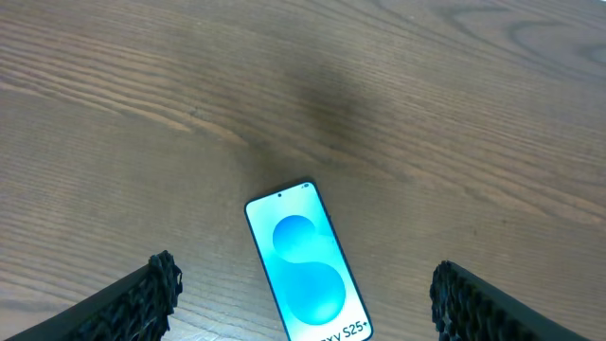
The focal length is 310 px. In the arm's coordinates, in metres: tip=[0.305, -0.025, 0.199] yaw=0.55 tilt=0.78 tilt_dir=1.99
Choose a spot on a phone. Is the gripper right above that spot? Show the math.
Phone: at (325, 315)
Where the gripper would land: (275, 274)
Gap right in the image ~ 0.046 m
Gap up in the image ~ -0.035 m
Image right, in the arm's axes = (cos(yaw), sin(yaw)) = (cos(0.55), sin(0.55)) = (0.853, 0.523)
Image up, in the arm's axes = (-sin(yaw), cos(yaw)) = (-0.523, 0.853)
Move = gap right * image right + gap up * image up = 0.046 * (0.853, 0.523) + (-0.035) * (-0.523, 0.853) = (0.058, -0.006) m
New position = tip + move = (0.305, -0.025) + (0.058, -0.006) = (0.363, -0.031) m
Length of the move = sqrt(0.058**2 + (-0.006)**2) = 0.058 m
Lined up (within 0.02 m)? 0.058 >= 0.02, so no
